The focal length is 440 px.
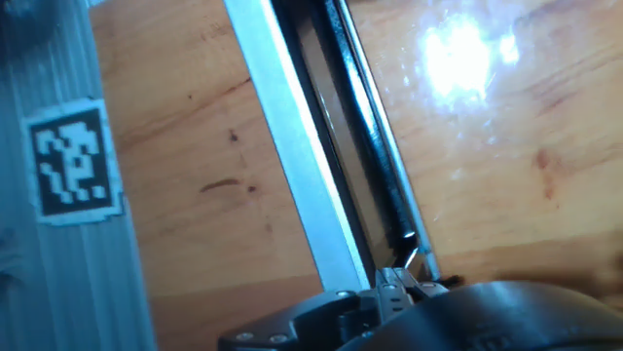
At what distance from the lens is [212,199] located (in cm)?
60.3

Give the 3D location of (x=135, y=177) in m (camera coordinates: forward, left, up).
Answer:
(0.644, 0.265, -0.001)

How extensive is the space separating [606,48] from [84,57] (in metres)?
0.676

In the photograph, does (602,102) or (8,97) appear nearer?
(602,102)

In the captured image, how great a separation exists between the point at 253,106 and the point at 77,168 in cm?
31.3

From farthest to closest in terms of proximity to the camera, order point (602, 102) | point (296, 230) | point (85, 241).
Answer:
1. point (85, 241)
2. point (296, 230)
3. point (602, 102)

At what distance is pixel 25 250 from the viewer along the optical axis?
2.393 ft

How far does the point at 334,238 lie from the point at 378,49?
12.68 inches

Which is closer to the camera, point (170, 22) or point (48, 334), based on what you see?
point (170, 22)

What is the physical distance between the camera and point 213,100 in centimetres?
59.2

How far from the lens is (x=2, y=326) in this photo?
0.760 m

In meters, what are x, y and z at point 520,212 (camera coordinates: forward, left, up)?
(0.475, -0.218, -0.037)

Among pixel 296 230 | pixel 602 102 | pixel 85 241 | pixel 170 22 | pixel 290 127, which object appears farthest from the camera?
pixel 85 241

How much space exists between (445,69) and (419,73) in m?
0.029

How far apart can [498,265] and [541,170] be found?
0.113m

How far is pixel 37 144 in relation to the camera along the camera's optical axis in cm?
70.3

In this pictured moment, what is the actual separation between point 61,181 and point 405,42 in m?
0.558

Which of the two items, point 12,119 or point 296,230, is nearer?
point 296,230

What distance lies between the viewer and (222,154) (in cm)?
59.4

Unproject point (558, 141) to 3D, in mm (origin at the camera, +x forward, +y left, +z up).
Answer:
(458, -249, 37)

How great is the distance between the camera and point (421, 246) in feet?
1.527

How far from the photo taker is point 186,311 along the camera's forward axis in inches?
24.83

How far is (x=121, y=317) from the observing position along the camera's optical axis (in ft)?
2.202
